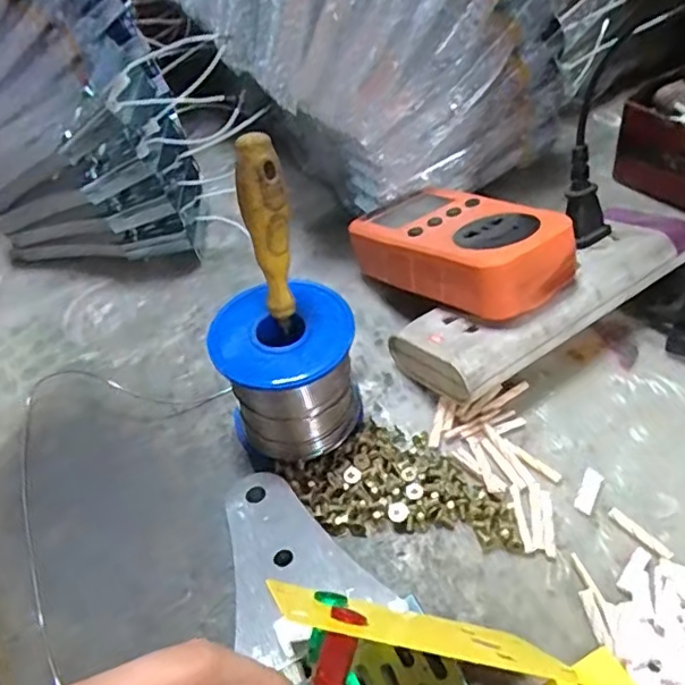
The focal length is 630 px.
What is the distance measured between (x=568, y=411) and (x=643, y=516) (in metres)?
0.061

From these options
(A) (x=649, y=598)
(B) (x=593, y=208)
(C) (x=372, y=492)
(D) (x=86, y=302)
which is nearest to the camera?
(A) (x=649, y=598)

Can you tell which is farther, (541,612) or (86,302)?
(86,302)

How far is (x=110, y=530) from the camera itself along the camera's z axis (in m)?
0.290

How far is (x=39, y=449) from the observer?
0.320 meters

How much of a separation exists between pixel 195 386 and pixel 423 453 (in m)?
0.130

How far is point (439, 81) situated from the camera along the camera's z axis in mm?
373

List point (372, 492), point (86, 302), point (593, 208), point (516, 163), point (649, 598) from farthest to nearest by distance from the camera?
point (516, 163) > point (86, 302) > point (593, 208) > point (372, 492) > point (649, 598)

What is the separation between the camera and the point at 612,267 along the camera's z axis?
0.330m

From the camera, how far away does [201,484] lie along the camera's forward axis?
0.304 m

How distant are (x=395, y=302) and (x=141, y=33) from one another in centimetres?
29.1

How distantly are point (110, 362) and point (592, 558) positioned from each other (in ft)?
0.883

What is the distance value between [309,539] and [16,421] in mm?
180

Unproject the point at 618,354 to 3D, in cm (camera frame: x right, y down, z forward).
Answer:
(14.8, 0.6, 33.9)

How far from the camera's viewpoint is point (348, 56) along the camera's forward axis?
34.5 centimetres

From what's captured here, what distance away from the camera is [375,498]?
28.5 cm

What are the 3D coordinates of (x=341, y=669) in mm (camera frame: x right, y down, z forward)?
(0, 93, 180)

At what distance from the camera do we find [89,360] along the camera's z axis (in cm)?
36.6

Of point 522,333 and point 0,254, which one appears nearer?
point 522,333

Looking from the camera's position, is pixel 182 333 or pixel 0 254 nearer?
pixel 182 333

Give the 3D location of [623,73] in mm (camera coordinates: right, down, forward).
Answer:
(233, -224, 525)

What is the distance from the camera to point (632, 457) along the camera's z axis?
29.6 centimetres

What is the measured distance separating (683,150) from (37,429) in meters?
0.412
